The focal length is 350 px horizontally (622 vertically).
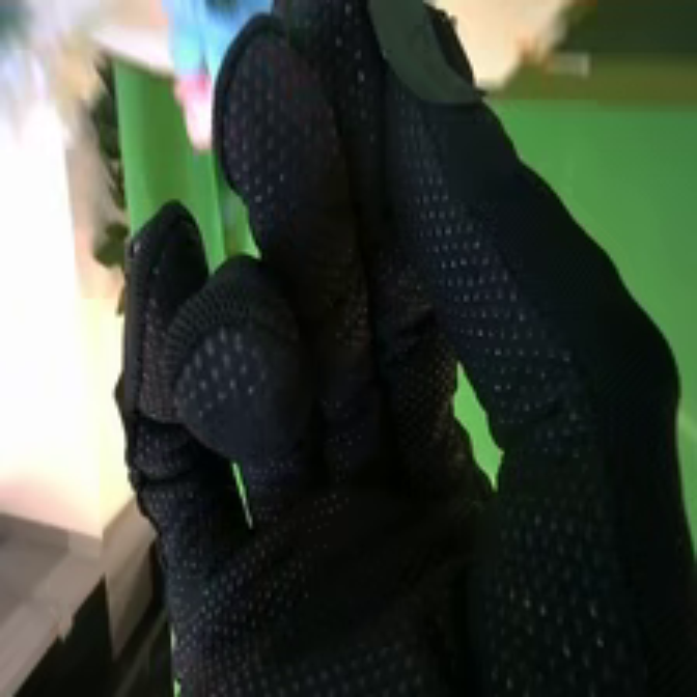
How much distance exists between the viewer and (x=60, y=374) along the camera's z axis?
276.8cm

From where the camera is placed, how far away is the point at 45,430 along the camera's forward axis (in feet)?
9.30

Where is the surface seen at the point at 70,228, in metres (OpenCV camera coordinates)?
(-2.156, -0.505, 2.664)

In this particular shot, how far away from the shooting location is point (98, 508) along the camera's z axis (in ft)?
9.64

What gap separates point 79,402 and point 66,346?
27.0 centimetres

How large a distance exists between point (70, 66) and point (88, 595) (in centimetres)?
356.7

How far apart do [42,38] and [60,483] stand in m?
3.70

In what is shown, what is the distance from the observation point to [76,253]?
2689mm

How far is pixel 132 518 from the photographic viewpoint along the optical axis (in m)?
3.29

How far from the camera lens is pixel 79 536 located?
2.97 meters

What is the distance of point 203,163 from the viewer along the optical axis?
782 millimetres

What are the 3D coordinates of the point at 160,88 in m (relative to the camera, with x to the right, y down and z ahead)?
(-0.419, -0.316, 0.762)

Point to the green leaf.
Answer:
(424,51)

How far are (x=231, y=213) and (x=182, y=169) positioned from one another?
12.2cm

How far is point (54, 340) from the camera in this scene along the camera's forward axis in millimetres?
2710
